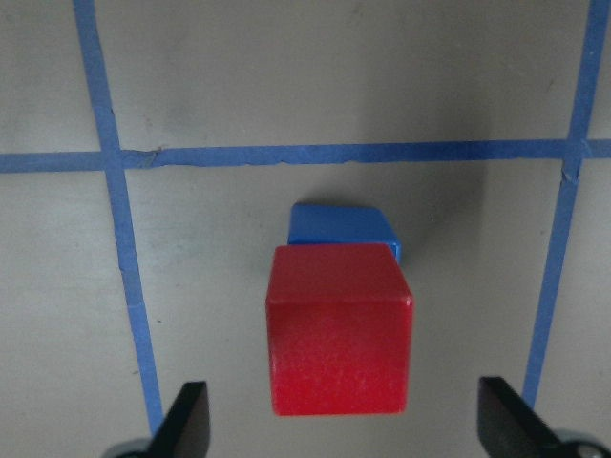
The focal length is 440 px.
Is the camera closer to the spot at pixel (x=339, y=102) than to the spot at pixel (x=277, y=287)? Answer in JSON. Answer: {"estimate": false}
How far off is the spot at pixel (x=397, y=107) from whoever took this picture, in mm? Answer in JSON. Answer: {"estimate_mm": 219}
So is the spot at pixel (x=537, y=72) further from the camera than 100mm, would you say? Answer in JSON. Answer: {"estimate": true}
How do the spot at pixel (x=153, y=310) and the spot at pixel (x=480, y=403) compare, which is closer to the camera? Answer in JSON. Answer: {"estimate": "spot at pixel (x=480, y=403)"}
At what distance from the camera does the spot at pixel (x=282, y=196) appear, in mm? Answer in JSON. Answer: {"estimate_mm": 234}
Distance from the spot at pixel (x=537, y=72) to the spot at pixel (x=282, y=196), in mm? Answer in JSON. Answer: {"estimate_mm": 139}
